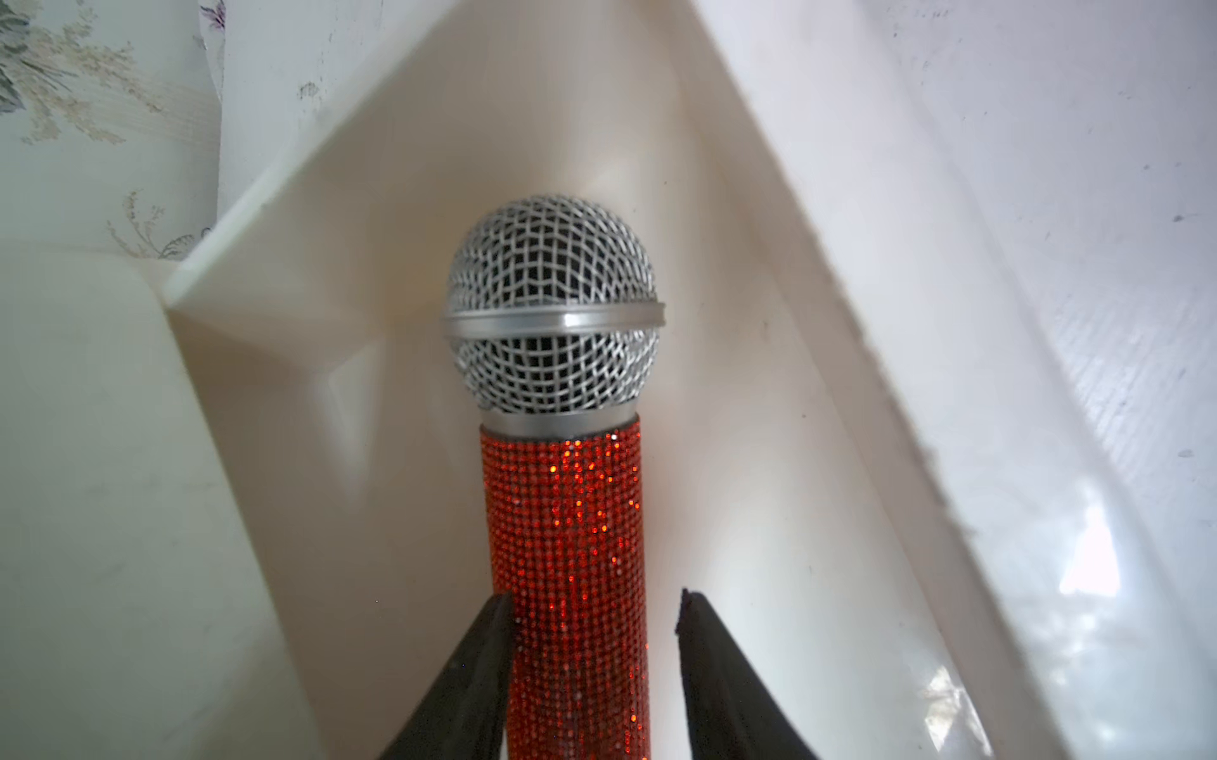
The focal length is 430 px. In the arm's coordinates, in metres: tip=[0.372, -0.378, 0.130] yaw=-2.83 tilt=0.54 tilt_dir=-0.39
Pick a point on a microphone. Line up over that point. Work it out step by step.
Microphone: at (561, 461)
Where the gripper would land: (602, 616)
Gap right in the image ≈ -0.004 m
Gap up in the image ≈ 0.037 m
Image right, in the arm's axes = (cos(yaw), sin(yaw)) = (cos(-2.83), sin(-2.83)) = (-0.952, -0.307)
Image up, in the arm's axes = (-sin(yaw), cos(yaw)) = (0.307, -0.952)
Move = gap right · image right + gap up · image up = -0.004 · (-0.952, -0.307) + 0.037 · (0.307, -0.952) = (0.015, -0.034) m
New position = tip + move = (0.372, -0.378) + (0.015, -0.034) = (0.387, -0.412) m
Length of the move = √(0.015² + (-0.034)²) = 0.037 m
Lined up before the move (within 0.02 m)? 0.037 ≥ 0.02, so no
